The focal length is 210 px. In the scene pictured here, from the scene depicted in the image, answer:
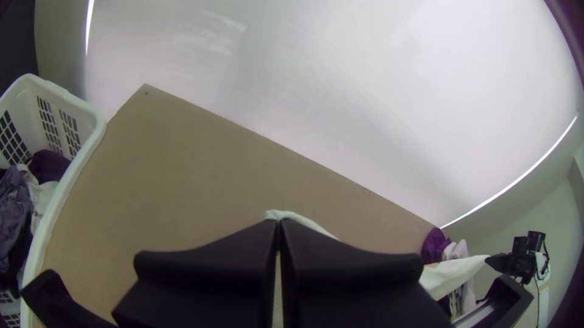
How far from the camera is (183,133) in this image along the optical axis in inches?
13.62

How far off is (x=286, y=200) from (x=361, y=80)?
0.327 metres

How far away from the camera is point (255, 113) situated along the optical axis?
548 millimetres

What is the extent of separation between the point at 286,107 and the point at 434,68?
402 mm

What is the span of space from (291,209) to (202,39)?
422 mm

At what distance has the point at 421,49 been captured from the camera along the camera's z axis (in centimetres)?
33.8

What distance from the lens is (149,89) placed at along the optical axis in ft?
1.164

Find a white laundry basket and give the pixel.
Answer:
(73, 176)

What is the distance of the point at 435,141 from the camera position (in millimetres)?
526

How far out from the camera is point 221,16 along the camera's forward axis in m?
0.354

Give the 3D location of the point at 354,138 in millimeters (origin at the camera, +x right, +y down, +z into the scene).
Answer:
(222, -84, 572)

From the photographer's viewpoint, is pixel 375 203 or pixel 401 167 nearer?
pixel 375 203

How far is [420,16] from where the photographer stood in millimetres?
279

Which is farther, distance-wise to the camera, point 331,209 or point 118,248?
point 331,209

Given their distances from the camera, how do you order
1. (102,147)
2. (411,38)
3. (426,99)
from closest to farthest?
(102,147)
(411,38)
(426,99)

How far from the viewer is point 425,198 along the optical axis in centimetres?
74.9

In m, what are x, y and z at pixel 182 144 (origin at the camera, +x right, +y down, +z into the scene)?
(-0.163, -0.041, 0.334)

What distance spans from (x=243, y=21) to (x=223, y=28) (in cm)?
4.7
